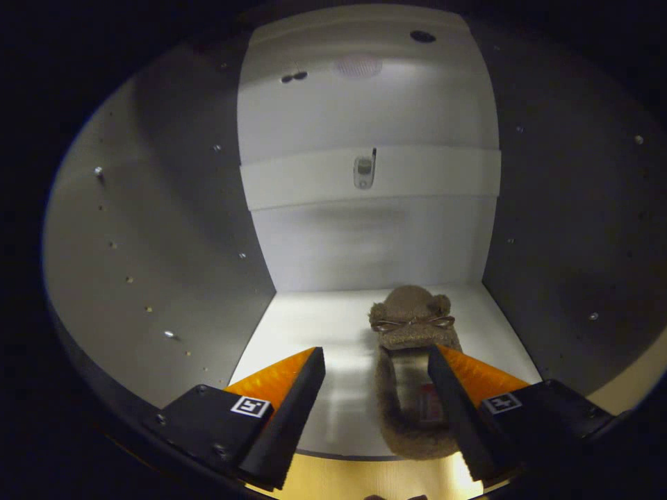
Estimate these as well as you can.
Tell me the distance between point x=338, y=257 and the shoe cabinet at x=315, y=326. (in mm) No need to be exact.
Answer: About 112 millimetres
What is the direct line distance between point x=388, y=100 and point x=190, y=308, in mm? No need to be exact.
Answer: About 326 millimetres
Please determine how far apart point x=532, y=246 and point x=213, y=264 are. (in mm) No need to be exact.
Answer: About 341 millimetres
